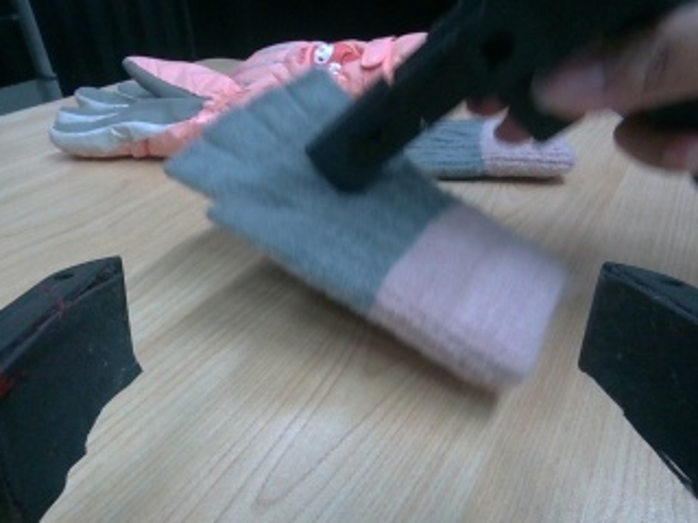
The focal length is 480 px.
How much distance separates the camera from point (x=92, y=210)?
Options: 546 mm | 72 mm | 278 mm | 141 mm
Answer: 278 mm
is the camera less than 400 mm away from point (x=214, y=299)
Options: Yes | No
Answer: Yes
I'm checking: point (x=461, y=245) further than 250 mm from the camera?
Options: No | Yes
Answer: No
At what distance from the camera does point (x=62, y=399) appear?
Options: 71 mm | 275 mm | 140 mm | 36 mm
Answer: 71 mm
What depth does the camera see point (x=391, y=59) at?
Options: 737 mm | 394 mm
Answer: 394 mm
